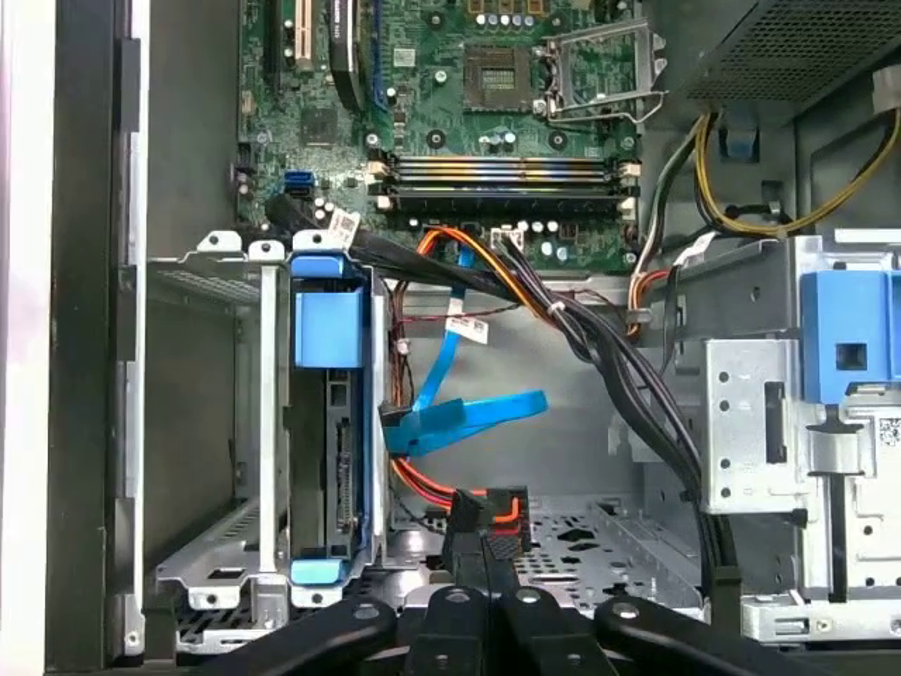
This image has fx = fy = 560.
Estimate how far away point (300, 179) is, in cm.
33.0
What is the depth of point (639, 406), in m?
0.233
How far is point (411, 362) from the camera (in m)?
0.349
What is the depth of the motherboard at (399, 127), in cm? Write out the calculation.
Physical span: about 24.3 cm
Endpoints: (240, 121), (638, 137)
Apparent span = sqrt((638 - 240)^2 + (137 - 121)^2) = 398 px
Distance = focal length * physical span / apparent span = 560 * 24.3 / 398 = 34.2 cm
